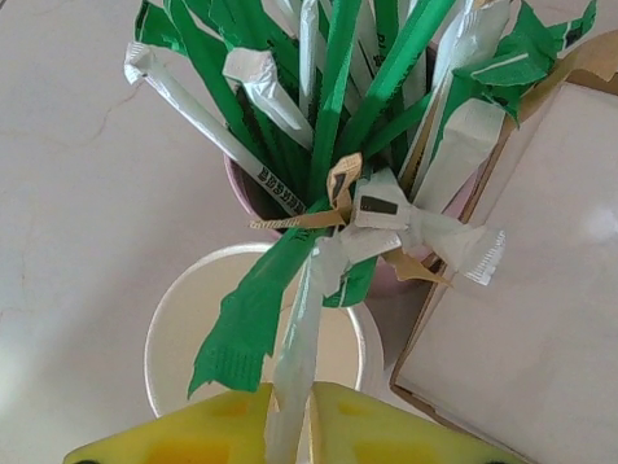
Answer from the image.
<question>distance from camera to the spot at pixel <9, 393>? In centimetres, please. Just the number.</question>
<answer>38.5</answer>
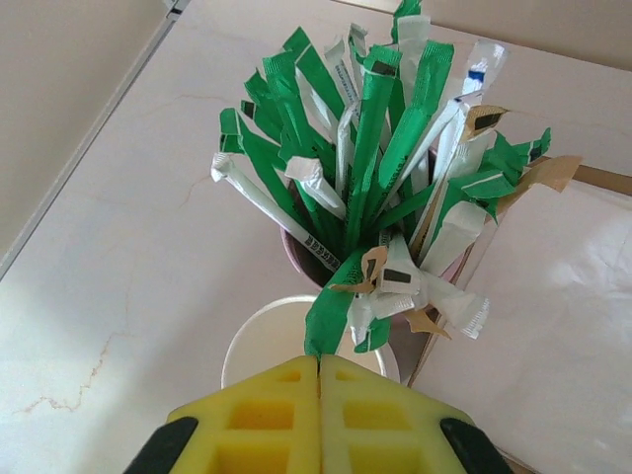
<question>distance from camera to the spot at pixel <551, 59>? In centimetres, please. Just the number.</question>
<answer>36.9</answer>
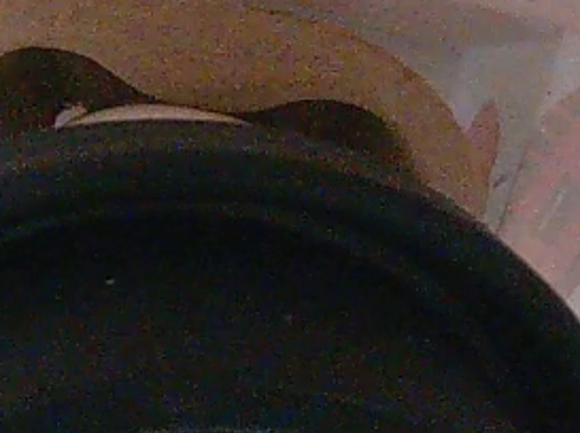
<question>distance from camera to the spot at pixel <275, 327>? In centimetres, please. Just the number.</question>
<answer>6.4</answer>
